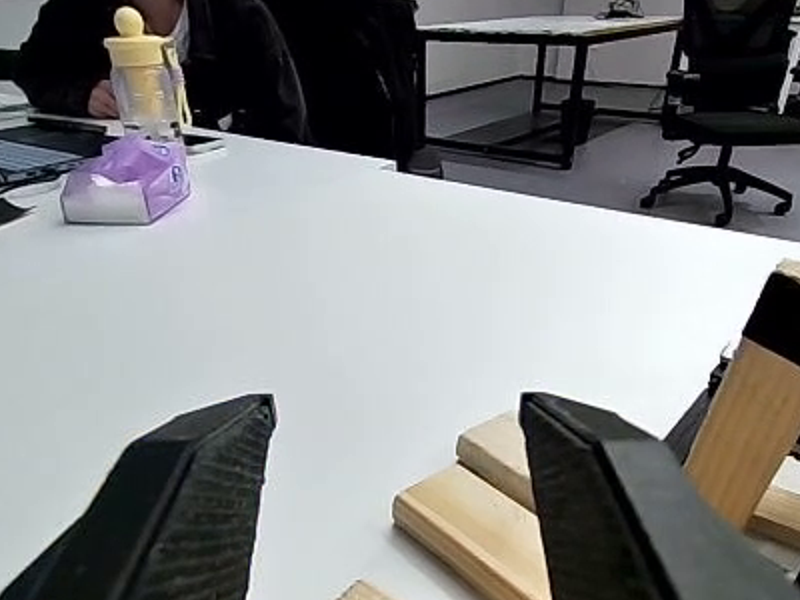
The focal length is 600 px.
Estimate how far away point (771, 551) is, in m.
0.26
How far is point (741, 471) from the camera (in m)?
0.22
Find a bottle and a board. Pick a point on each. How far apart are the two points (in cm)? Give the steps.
Bottle: pixel (145, 85), depth ~ 77.9 cm
Board: pixel (487, 539), depth ~ 23.9 cm
Gap across the image ~ 55.2 cm
Depth gap = 77.9 - 23.9 = 54.0 cm
Distance = sqrt(gap across the image**2 + depth gap**2) = sqrt(55.2**2 + 54.0**2) = 77.2 cm
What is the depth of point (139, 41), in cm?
75.7
